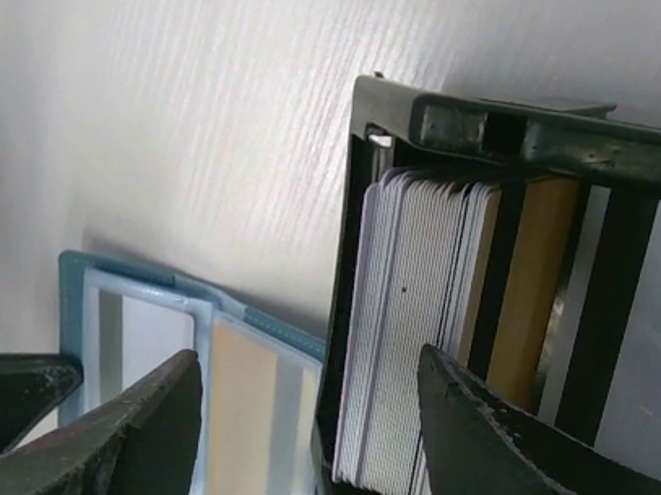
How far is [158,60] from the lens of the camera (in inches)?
9.76

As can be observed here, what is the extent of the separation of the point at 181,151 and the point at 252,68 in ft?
0.155

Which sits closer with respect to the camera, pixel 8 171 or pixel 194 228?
pixel 194 228

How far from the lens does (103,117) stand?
0.270m

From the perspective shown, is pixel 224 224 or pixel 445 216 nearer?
pixel 445 216

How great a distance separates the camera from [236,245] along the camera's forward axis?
0.807ft

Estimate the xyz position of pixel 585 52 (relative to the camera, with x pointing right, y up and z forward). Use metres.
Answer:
(0.067, 0.052, 0.170)

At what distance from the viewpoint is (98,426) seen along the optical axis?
9.4 centimetres

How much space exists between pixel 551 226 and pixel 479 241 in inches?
0.89

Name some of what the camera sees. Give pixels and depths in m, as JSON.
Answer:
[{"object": "black tray", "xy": [588, 143], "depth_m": 0.107}, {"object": "card holder", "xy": [265, 387], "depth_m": 0.232}]

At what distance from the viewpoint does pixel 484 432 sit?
0.309ft

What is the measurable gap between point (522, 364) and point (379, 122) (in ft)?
0.227

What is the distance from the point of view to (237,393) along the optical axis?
24.3cm

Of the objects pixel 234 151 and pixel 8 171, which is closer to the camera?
pixel 234 151

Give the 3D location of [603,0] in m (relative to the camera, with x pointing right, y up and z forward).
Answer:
(0.070, 0.063, 0.166)

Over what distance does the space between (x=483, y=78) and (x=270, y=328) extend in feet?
0.364

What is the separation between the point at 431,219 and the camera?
14.0 cm

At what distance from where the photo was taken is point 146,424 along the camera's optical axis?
97mm
